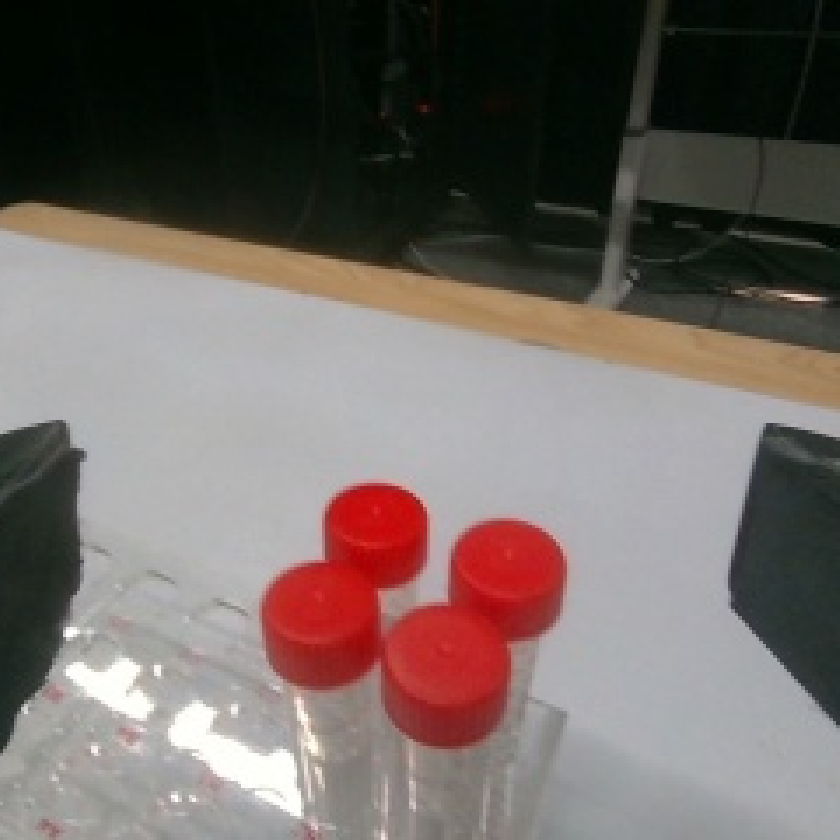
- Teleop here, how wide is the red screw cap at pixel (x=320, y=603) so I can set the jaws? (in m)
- 0.019 meters
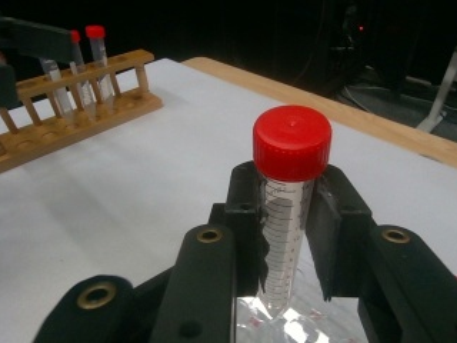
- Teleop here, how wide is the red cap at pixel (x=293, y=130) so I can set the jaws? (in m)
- 0.017 meters
